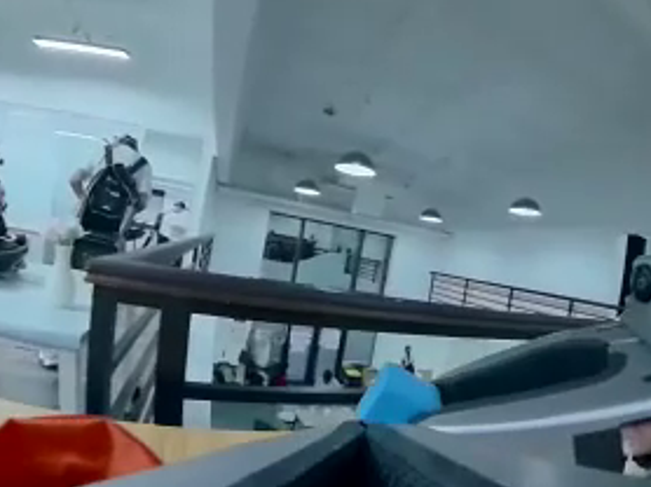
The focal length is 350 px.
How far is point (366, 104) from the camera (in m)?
4.792
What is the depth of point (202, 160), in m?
4.749
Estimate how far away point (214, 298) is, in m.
0.663
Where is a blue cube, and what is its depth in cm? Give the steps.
Location: (396, 396)
Edges: (361, 395), (439, 395)
Size in the image = 439 - 361 = 78 px
Actual size ≈ 3.4 cm
Depth = focal length * actual size / size in the image = 350 * 3.4 / 78 = 15.3 cm
